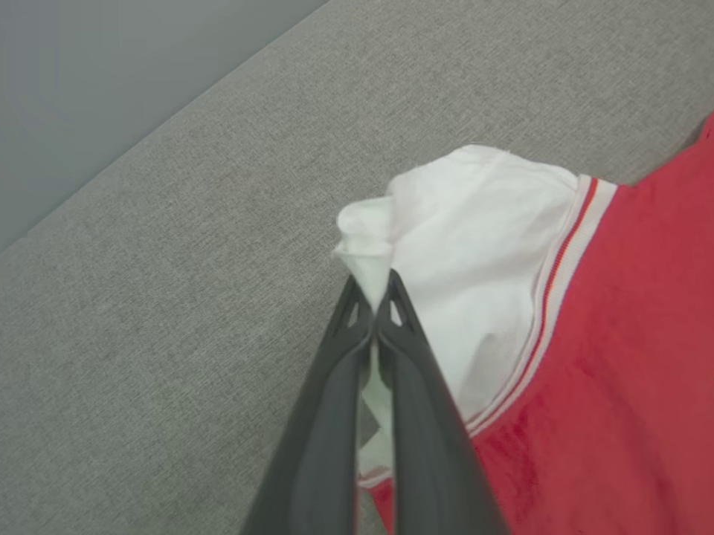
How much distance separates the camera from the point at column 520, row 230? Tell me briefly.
0.149 metres from the camera.
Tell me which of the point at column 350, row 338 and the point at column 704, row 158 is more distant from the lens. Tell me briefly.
The point at column 704, row 158 is farther.
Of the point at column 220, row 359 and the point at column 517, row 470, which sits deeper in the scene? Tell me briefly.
The point at column 220, row 359 is further.
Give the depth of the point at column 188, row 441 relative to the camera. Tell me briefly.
Around 0.163 metres.
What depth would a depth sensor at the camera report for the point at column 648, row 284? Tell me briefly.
Around 0.156 metres.
